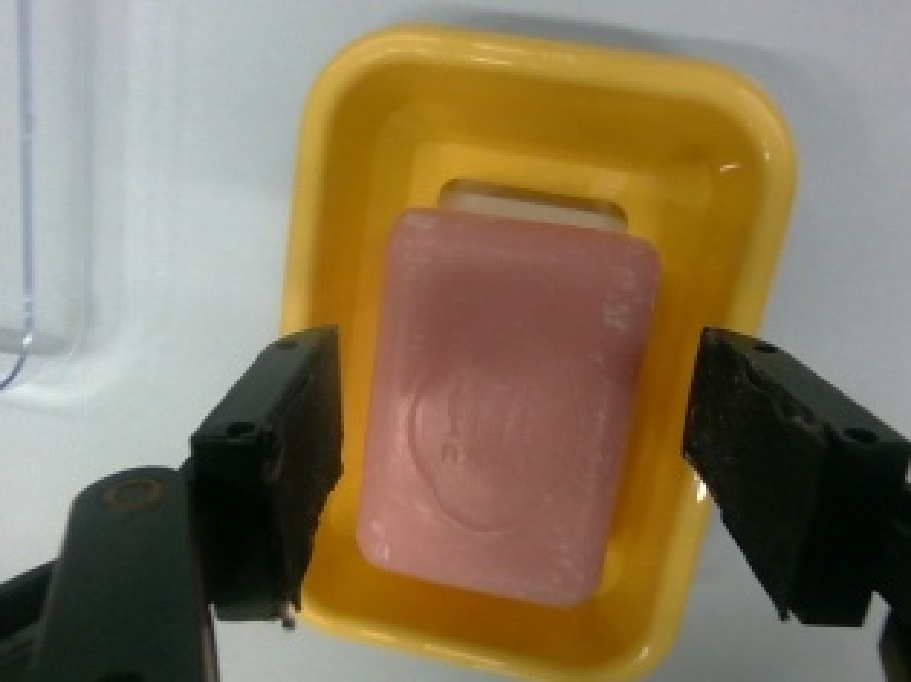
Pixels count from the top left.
Operator: I need the width of the pink soap bar at (x=519, y=296).
Robot: Around 5.0 cm across.
Operator: Where along the depth axis is the yellow dish at (x=634, y=131), counting from the camera?
Robot: Roughly 12.5 cm.
Operator: What's the range from the camera to the pink soap bar at (x=519, y=296)?
Robot: The camera is 11.1 cm from the pink soap bar at (x=519, y=296).
